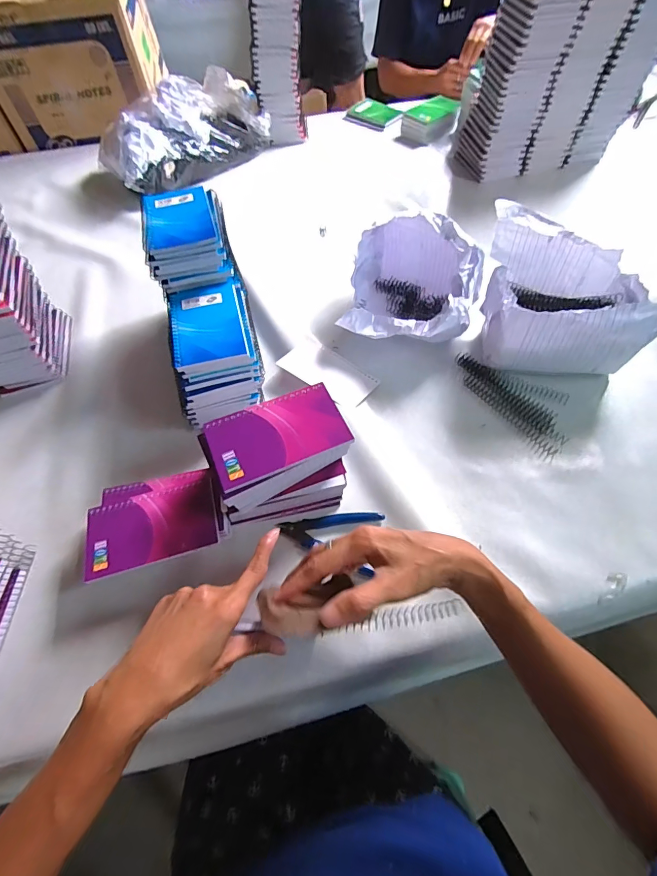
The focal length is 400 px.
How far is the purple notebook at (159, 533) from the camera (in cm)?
40.7
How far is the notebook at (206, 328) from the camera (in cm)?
47.9
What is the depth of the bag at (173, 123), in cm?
86.9
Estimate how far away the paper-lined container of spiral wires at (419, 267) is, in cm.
57.8
